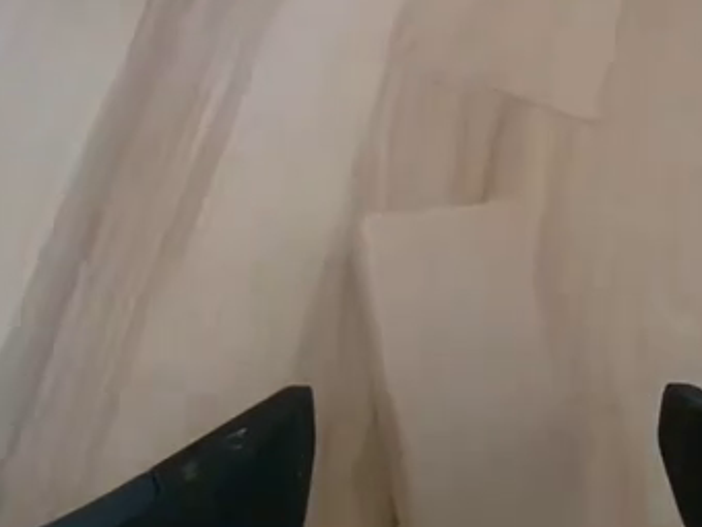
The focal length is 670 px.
Give the 3D distance separating the surface at (430,335) and the surface at (517,383). (in inches) around 0.7 inches
distance camera the surface at (44,490)
(in inches) around 4.4 inches
Along the viewing direction, how far away is the surface at (1,228) in inches? around 4.8 inches
Depth reading at the surface at (612,277) in inches? around 5.3 inches
The surface at (498,350) is how far from the surface at (612,277) in inches? around 1.5 inches
Let me check the distance from the surface at (44,490) to the surface at (1,228). (in inches) around 1.8 inches
